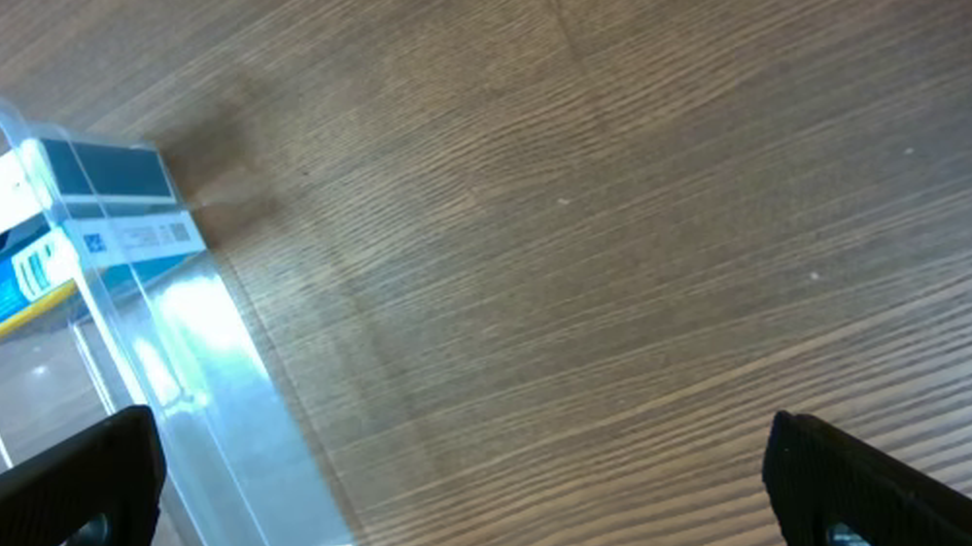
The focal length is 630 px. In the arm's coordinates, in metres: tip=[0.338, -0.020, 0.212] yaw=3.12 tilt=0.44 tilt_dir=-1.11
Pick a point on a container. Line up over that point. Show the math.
Container: at (51, 385)
Going straight down, the gripper lands at: (578, 260)
Offset right in the picture ≈ -0.326 m
Offset up in the picture ≈ -0.091 m
Picture right, in the arm's axes = (cos(yaw), sin(yaw)) = (cos(3.12), sin(3.12)) = (-1.000, 0.022)
Picture up, in the arm's axes = (-sin(yaw), cos(yaw)) = (-0.022, -1.000)
Move = offset right × picture right + offset up × picture up = -0.326 × (-1.000, 0.022) + (-0.091) × (-0.022, -1.000) = (0.328, 0.084) m
New position = tip + move = (0.338, -0.020) + (0.328, 0.084) = (0.666, 0.064) m
Distance to move = √(0.328² + 0.084²) = 0.339 m
Lined up before the move (within 0.02 m)? 0.339 ≥ 0.02, so no
